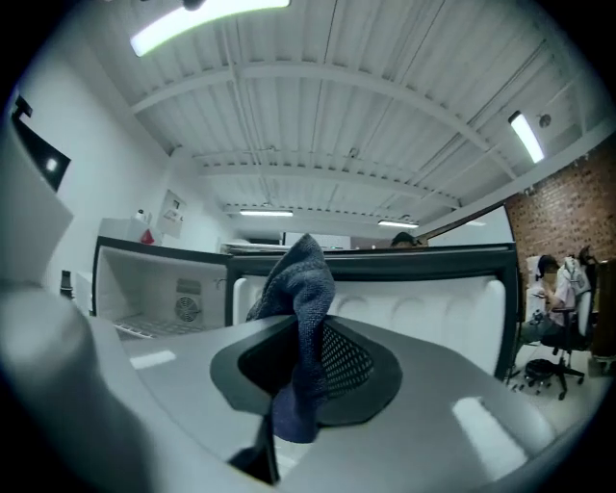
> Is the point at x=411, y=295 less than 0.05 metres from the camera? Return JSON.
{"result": false}
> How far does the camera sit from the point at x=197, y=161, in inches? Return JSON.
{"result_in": 77.2}
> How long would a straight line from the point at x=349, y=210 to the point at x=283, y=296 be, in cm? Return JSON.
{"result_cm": 378.9}
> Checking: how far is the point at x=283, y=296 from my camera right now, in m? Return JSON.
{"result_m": 0.104}
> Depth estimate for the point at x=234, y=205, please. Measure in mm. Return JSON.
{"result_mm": 3656}
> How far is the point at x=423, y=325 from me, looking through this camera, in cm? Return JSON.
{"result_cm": 11.9}
